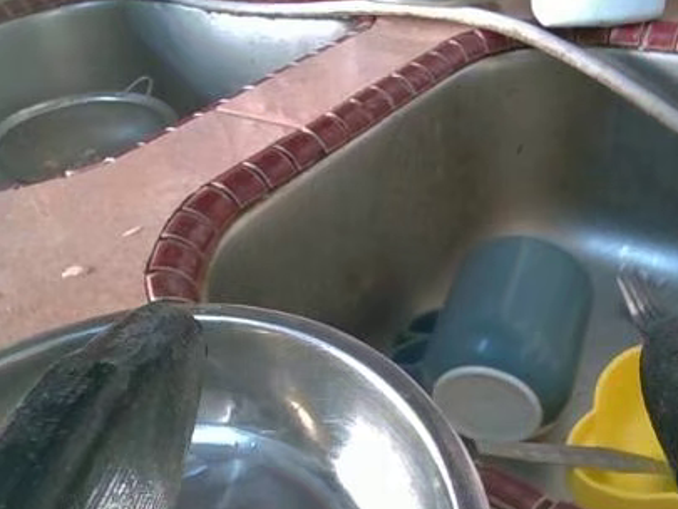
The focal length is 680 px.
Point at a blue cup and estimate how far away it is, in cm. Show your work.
Location: (506, 344)
Endpoints: (438, 316), (578, 363)
Apparent size = √((578 - 438)² + (363 - 316)²) = 148 px
Physical size ≈ 7.7 cm
Distance from the camera = focal length · physical size / apparent size = 680 · 7.7 / 148 = 35.4 cm
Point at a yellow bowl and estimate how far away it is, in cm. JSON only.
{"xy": [643, 499], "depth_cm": 27.5}
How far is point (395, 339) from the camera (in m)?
0.410
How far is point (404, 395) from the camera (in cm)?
14.6
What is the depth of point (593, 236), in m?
0.468
